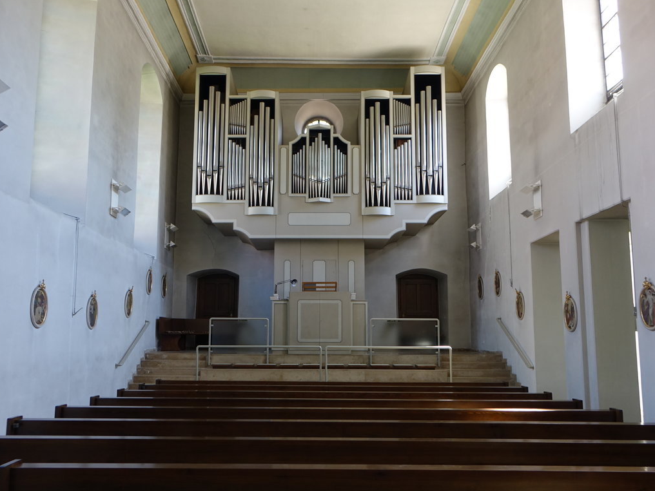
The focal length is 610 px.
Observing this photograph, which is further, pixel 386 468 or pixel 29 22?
pixel 29 22

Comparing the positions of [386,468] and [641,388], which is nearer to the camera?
[386,468]

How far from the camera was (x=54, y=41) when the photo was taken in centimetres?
861

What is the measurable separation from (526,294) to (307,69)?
7.53m

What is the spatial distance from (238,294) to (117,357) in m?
5.21

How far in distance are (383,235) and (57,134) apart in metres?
6.76

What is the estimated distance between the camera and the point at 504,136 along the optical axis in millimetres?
12293

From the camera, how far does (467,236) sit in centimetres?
1427

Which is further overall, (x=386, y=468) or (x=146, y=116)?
(x=146, y=116)

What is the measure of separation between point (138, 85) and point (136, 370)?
509cm

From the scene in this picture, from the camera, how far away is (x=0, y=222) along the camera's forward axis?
6.10 metres

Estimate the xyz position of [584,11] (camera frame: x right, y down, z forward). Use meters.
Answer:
(3.57, -3.26, 8.53)

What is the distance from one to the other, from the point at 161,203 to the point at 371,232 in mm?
4428

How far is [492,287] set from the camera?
39.9 feet

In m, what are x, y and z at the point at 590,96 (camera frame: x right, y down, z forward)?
(3.56, -2.01, 8.30)

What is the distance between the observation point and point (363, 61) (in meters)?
13.9

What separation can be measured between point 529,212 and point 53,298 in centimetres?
693

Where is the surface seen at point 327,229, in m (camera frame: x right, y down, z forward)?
(0.00, -0.35, 12.89)

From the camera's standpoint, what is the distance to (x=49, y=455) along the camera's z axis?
3406mm

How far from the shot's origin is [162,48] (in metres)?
12.1

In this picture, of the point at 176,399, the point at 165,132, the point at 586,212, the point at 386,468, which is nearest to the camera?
the point at 386,468

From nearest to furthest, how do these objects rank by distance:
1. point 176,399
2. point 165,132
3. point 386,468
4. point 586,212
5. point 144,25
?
point 386,468 → point 176,399 → point 586,212 → point 144,25 → point 165,132

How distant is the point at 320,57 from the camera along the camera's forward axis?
1372 cm
